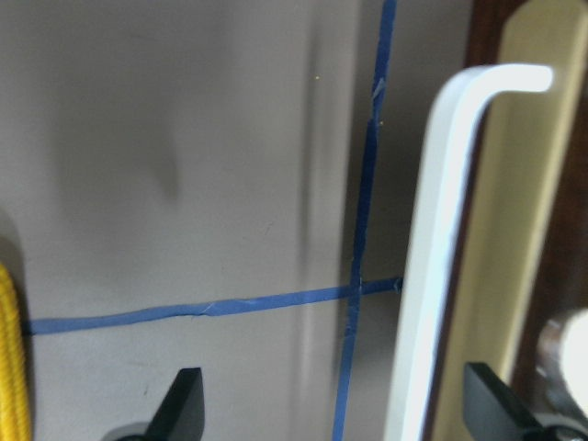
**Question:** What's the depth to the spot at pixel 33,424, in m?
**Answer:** 0.248

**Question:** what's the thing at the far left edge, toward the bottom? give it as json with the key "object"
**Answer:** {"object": "bumpy yellow thing that looks like corn"}

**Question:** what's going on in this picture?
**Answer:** it's a close-up from a gripper camera of a pale grey surface marked with blue lines, with a bumpy yellow thing on one side and a white bar by brown and tan strips on the other.

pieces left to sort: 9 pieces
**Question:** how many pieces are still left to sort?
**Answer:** there are 9 pieces left to sort.

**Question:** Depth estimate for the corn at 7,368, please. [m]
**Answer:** 0.198

